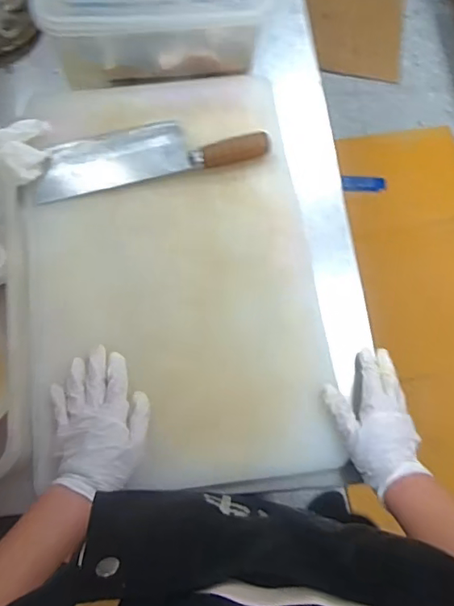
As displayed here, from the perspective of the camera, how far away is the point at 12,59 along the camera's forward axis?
77.3 centimetres

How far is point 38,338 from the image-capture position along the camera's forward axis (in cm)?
59.6

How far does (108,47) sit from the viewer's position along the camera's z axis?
2.416 feet

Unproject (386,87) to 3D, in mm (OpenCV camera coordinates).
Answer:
(533, -719, 1864)

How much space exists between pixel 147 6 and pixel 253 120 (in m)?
0.214

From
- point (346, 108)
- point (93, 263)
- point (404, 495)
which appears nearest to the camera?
point (404, 495)

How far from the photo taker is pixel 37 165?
0.669 meters

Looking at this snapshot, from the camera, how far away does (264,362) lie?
623 mm

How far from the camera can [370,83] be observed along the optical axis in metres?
1.868

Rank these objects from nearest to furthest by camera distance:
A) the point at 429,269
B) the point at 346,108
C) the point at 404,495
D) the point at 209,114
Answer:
the point at 404,495
the point at 209,114
the point at 429,269
the point at 346,108

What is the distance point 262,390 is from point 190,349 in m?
0.095

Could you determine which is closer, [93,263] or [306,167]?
[93,263]

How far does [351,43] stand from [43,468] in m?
1.839

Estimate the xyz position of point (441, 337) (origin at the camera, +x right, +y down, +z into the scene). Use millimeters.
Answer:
(627, 103, 1598)

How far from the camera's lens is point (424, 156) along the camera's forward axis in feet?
5.371

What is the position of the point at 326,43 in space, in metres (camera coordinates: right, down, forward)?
(0.341, -0.887, 1.911)

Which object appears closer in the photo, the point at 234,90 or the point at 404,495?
the point at 404,495

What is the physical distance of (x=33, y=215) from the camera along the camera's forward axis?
2.147 ft

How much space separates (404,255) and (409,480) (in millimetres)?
1252

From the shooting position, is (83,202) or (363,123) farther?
(363,123)

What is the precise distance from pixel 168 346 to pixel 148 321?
0.126 feet

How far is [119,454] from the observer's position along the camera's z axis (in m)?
0.518

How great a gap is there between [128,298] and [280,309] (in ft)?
0.594
